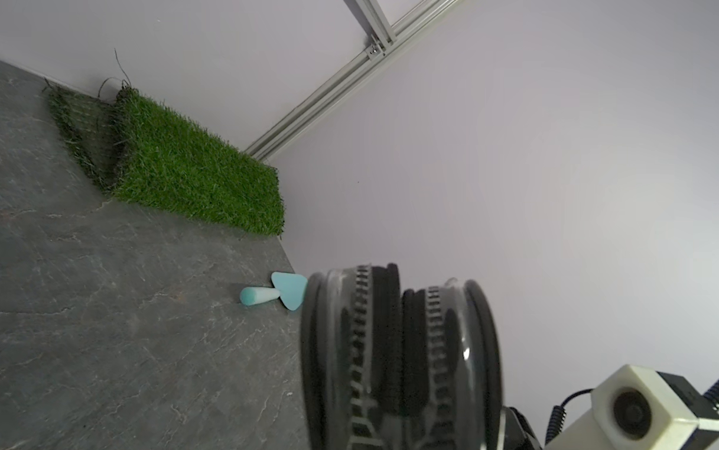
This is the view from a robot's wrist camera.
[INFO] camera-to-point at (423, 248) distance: 76.7 cm
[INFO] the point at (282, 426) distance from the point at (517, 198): 52.9 cm
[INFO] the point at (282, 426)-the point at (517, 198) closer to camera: The point at (282, 426)
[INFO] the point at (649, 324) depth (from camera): 61.1 cm
